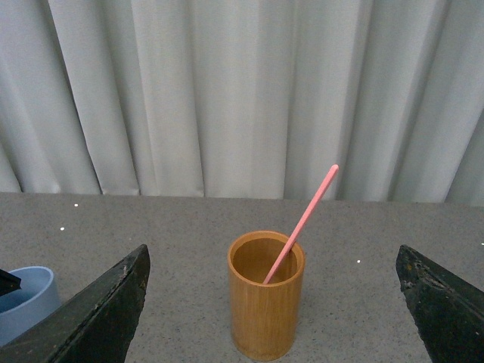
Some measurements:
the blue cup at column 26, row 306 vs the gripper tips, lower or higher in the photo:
lower
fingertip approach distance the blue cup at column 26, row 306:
124 millimetres
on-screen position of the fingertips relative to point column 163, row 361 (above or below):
above
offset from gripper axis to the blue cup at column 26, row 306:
left by 229 millimetres and down by 190 millimetres
